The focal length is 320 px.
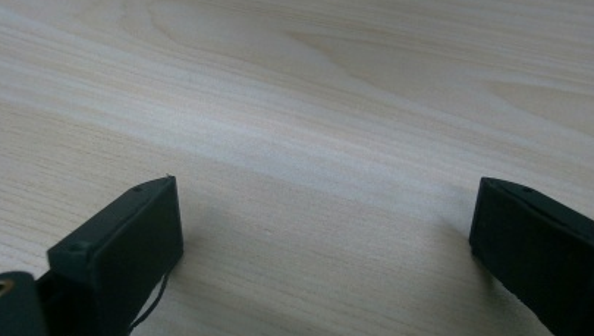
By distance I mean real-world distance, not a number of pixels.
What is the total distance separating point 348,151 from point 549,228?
2.47 inches

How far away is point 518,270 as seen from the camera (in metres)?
0.072

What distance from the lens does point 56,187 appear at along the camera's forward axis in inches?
4.29

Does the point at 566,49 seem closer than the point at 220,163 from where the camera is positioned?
No

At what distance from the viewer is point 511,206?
2.85 inches

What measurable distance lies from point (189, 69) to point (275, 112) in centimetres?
4.3

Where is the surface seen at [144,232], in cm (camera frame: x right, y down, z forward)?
(-3.1, 1.3, 6.5)

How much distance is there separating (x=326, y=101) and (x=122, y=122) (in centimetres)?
7.9

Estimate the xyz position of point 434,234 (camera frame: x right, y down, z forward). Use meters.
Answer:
(0.043, 0.021, 0.100)

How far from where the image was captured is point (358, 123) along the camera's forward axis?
0.120 metres

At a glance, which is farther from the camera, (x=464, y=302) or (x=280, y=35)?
(x=280, y=35)

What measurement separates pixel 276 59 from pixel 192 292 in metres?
0.095

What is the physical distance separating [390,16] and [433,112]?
56 millimetres

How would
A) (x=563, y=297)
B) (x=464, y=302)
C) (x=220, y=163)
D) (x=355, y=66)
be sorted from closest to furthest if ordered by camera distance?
(x=563, y=297), (x=464, y=302), (x=220, y=163), (x=355, y=66)

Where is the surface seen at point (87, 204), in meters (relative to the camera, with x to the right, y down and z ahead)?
(-0.070, 0.012, 0.106)

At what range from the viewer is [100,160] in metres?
0.113

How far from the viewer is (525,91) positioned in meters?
0.127

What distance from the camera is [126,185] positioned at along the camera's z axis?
109 mm

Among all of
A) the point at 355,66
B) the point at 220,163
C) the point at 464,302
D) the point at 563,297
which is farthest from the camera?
the point at 355,66

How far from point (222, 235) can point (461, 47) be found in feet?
0.413

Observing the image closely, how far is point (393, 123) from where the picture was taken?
0.392 ft

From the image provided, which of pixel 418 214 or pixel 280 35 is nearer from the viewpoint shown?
pixel 418 214

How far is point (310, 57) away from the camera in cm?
13.6
